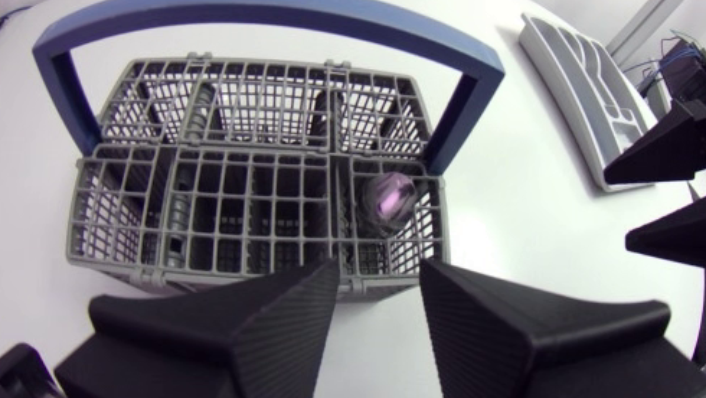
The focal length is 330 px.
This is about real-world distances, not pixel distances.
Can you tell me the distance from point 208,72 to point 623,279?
0.547 m

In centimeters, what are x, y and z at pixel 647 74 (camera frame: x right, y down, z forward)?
(128.5, -53.5, 91.3)

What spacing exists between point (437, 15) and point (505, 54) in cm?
13.7

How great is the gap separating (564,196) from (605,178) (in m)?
0.241

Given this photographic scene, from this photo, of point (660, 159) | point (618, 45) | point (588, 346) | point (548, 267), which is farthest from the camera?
point (618, 45)

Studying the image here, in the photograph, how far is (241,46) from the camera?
0.362 metres

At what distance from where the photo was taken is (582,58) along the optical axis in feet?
1.624

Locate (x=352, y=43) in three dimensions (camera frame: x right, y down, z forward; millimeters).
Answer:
(-4, -206, 401)

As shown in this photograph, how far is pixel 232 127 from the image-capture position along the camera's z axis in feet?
0.570

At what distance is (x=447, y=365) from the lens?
0.075m

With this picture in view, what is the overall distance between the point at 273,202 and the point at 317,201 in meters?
0.023

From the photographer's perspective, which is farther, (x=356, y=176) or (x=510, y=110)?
(x=510, y=110)

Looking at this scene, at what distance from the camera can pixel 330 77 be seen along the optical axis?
0.217m

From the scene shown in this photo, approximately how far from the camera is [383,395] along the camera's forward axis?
9.43 inches

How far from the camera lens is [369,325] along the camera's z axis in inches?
10.38

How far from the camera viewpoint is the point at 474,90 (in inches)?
5.07

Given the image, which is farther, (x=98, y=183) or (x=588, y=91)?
(x=588, y=91)

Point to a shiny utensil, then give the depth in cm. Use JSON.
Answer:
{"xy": [392, 195], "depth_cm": 16.0}
